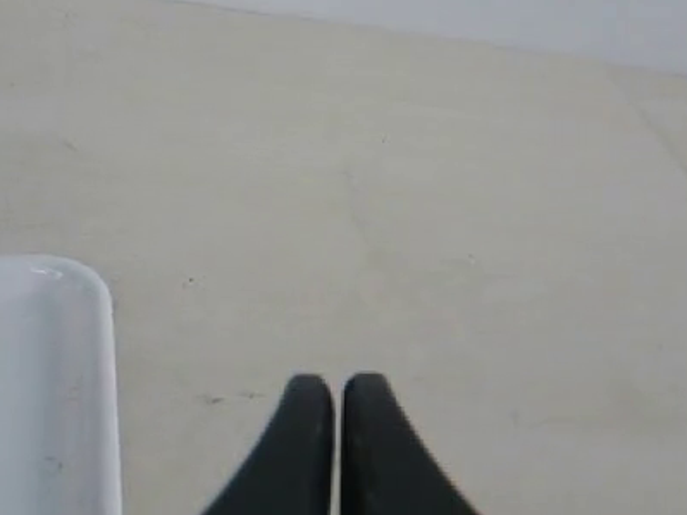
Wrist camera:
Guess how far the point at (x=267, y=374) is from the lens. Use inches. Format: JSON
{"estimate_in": 14.5}
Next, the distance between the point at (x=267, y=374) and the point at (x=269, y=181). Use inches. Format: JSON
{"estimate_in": 5.8}
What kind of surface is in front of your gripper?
A flat, pale beige surface with small marks
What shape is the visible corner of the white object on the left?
Rounded
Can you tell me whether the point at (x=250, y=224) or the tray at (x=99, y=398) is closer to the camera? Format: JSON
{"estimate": "tray at (x=99, y=398)"}
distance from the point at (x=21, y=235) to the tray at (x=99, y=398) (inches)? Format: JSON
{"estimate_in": 4.3}
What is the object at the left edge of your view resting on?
The white tray is resting on a pale beige surface.
